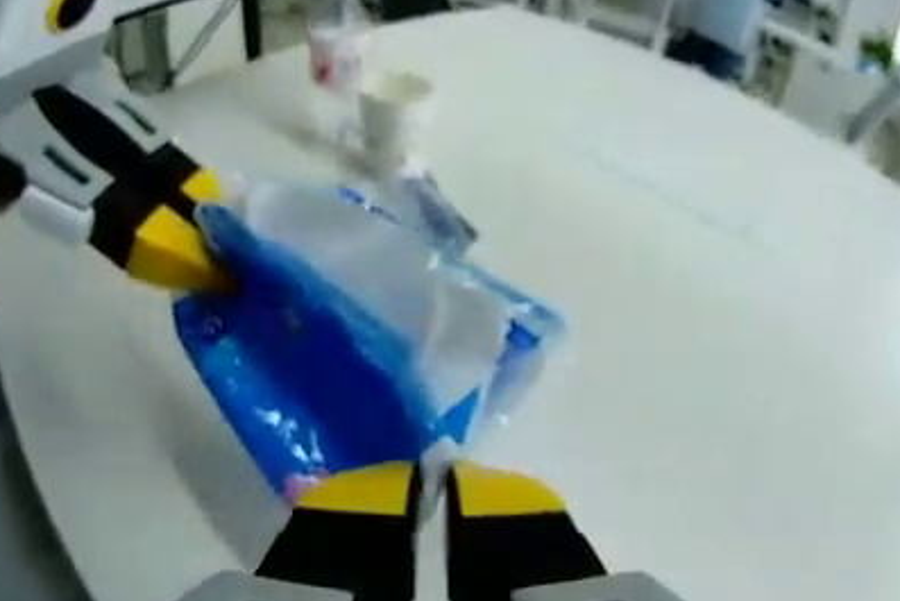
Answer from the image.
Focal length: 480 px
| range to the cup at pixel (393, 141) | 411 millimetres. |
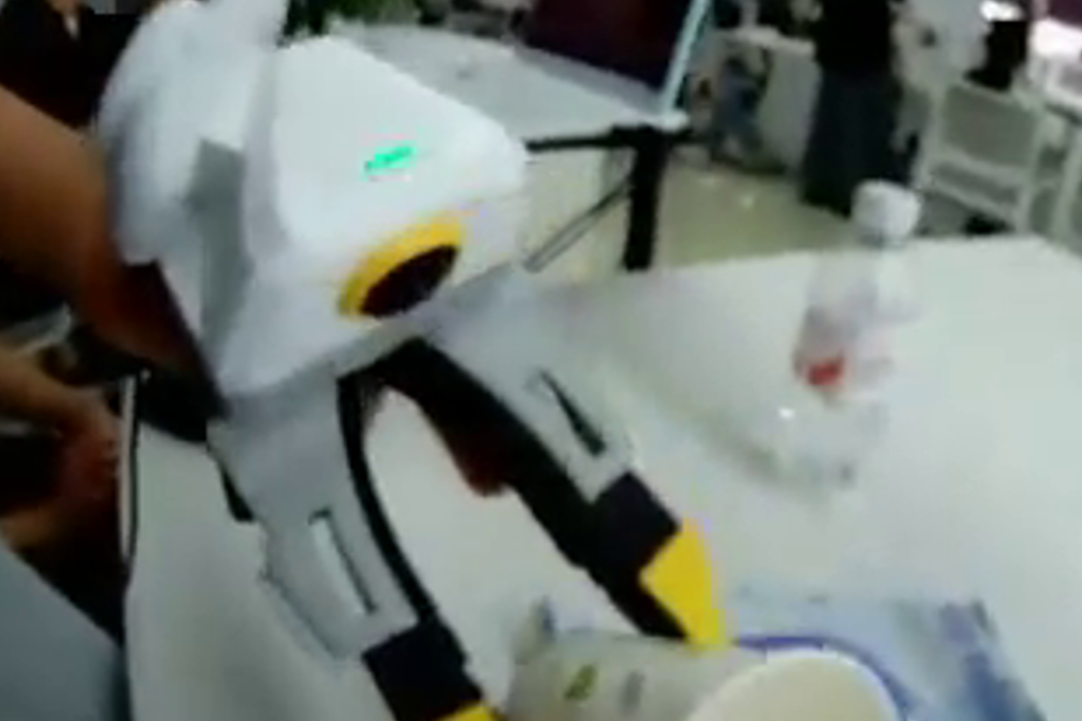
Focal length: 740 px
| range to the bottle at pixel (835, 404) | 395 millimetres. |
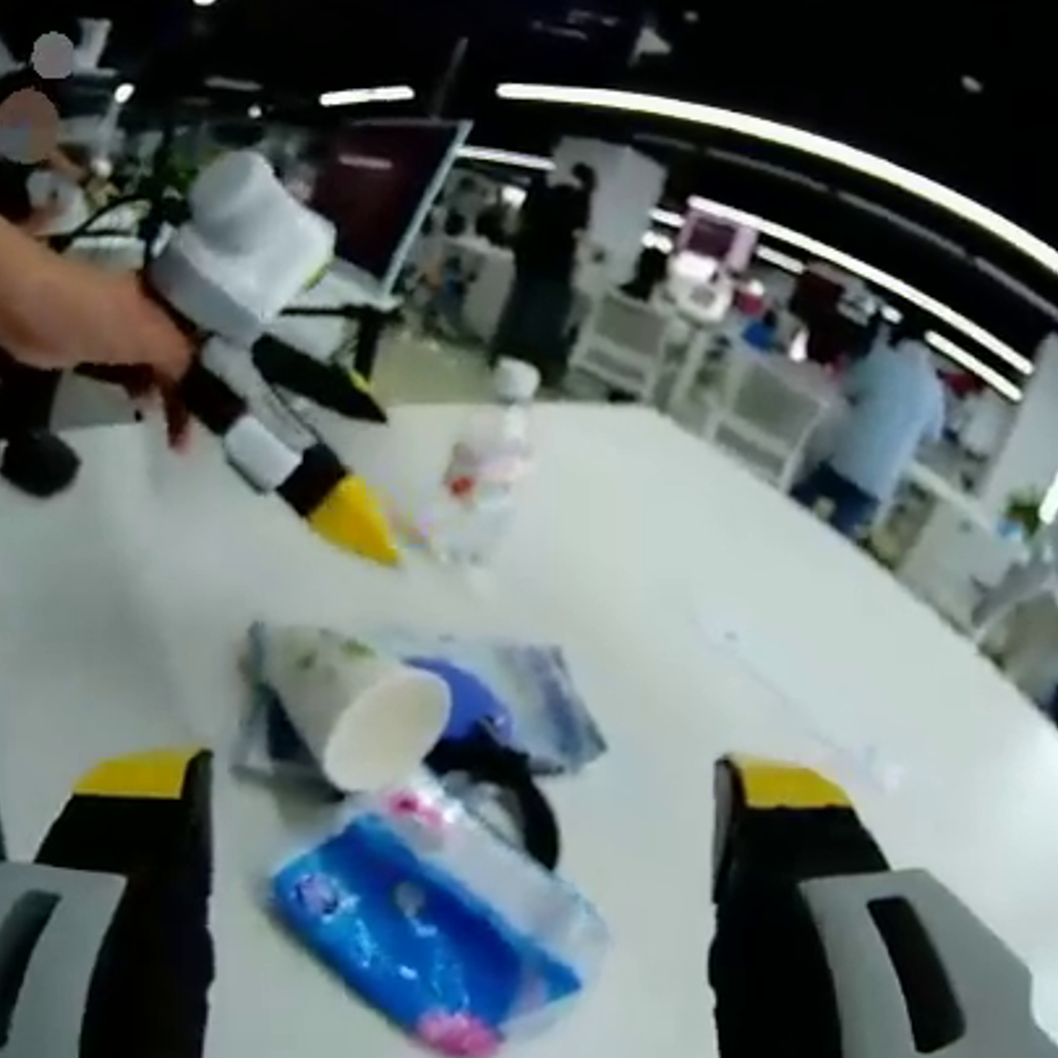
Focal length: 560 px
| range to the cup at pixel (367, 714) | 241 millimetres. |
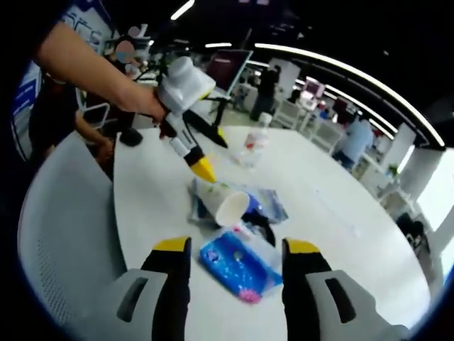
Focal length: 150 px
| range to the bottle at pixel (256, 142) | 421 millimetres. |
